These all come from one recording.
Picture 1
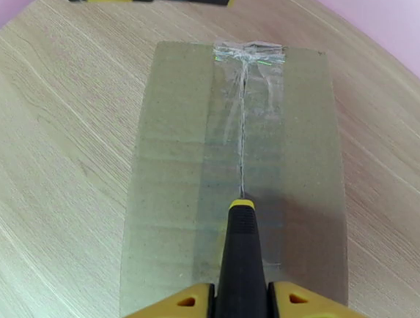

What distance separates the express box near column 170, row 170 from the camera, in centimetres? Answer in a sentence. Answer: The depth is 17.6 centimetres.
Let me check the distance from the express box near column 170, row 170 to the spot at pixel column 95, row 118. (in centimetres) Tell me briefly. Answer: Best guess: 23.6 centimetres.
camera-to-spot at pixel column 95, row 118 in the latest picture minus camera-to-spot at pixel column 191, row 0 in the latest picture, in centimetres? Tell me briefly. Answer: 24.5 centimetres more distance.
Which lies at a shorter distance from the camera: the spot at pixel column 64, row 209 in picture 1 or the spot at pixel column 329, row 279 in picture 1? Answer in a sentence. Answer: Pretty sure it's the spot at pixel column 329, row 279 in picture 1.
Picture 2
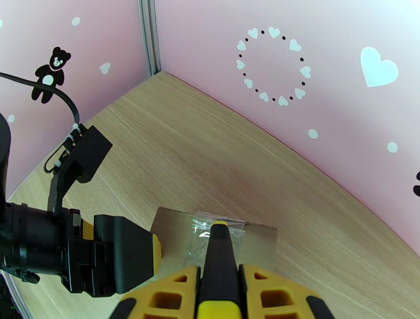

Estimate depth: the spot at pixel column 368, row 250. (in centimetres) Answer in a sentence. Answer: The depth is 34.5 centimetres.
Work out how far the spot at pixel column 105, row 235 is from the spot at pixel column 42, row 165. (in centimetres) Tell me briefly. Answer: About 46.1 centimetres.
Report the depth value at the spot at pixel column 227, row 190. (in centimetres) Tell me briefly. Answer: 42.3 centimetres or so.
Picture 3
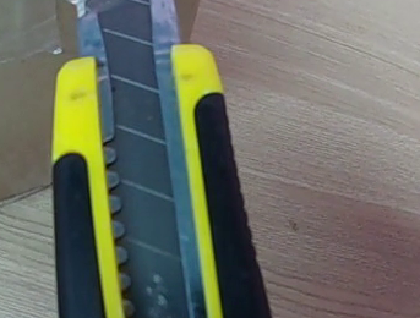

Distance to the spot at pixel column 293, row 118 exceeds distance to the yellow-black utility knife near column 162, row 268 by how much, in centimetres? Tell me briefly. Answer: About 20.2 centimetres.
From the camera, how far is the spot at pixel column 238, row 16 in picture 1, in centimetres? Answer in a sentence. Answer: It's 44.4 centimetres away.
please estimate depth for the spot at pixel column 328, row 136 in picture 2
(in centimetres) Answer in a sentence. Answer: That's 39.5 centimetres.
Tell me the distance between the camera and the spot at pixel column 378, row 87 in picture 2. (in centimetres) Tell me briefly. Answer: Approximately 25.7 centimetres.
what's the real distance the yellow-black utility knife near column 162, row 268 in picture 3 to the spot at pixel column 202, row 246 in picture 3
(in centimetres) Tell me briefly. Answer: ~0.7 centimetres
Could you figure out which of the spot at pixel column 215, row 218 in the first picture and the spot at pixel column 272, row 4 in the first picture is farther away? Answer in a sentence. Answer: The spot at pixel column 272, row 4 in the first picture sits farther back.
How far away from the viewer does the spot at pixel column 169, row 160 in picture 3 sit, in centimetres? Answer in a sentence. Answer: That's 7.8 centimetres.
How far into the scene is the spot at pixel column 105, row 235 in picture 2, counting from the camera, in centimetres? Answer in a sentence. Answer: It's 14.2 centimetres away.
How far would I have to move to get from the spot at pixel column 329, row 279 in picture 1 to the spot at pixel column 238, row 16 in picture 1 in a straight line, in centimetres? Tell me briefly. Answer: Straight line: 41.1 centimetres.
